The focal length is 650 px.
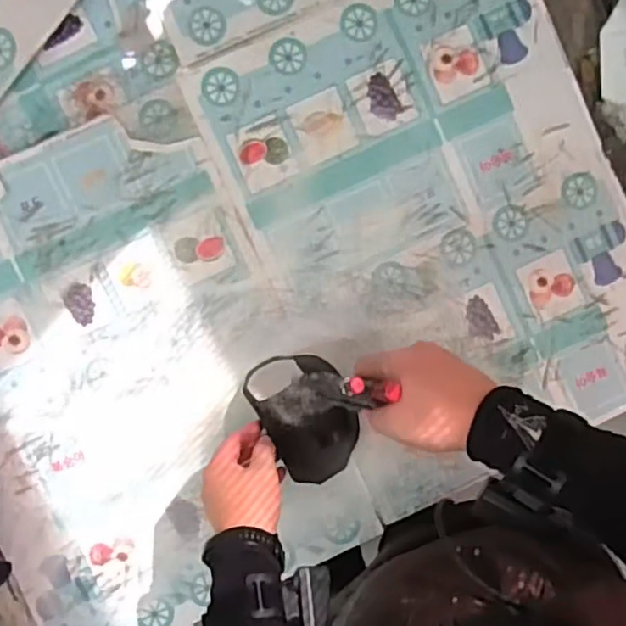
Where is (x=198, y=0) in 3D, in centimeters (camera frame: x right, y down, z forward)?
(-12.1, -31.5, 78.0)

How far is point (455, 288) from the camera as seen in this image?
73.8cm

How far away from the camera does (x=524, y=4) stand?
787mm

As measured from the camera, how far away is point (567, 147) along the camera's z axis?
76.8 centimetres

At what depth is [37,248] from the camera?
0.721 metres

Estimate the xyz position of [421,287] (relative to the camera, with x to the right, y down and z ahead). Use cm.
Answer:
(12.1, -1.8, 73.4)

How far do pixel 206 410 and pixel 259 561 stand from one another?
23.2 centimetres

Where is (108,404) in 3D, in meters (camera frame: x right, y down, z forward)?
(-0.222, 0.107, 0.701)

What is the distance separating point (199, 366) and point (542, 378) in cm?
38.0

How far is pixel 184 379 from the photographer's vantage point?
70.6 centimetres

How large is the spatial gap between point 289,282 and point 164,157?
0.607 feet

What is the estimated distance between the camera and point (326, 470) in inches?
26.69

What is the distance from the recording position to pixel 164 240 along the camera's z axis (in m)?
0.730

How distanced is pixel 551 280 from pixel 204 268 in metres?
0.383

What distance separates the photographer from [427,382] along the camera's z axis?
1.606 ft

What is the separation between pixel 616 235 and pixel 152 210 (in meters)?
0.509

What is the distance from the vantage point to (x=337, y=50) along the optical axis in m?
0.774

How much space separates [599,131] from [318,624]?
61.2 cm
